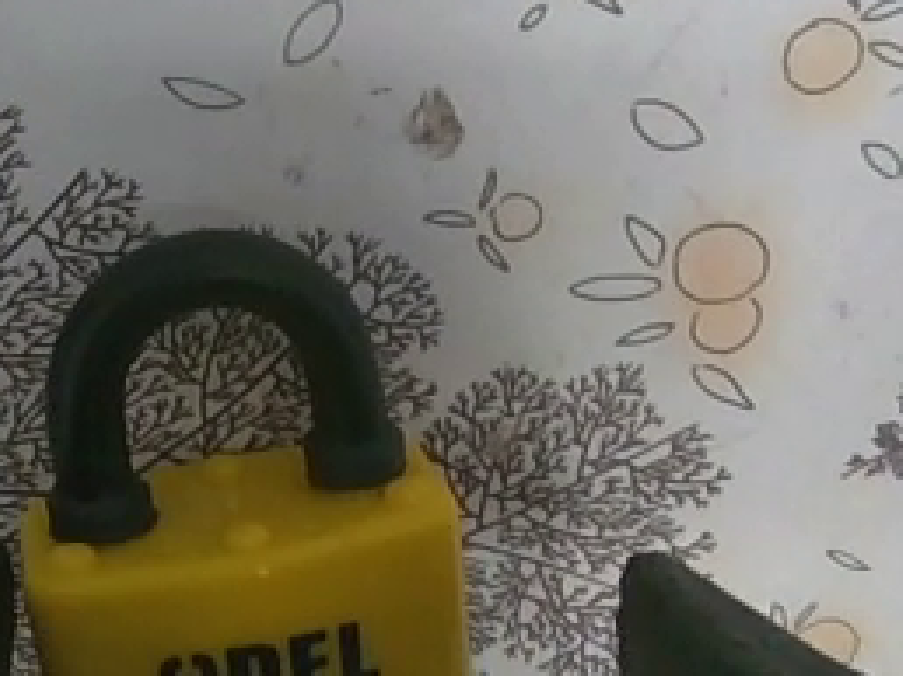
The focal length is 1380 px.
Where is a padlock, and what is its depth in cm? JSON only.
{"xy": [246, 614], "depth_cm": 13.3}
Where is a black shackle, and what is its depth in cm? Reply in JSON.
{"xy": [176, 278], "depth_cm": 13.0}
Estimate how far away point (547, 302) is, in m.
0.151
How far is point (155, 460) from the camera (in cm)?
15.3
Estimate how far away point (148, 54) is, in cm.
13.2
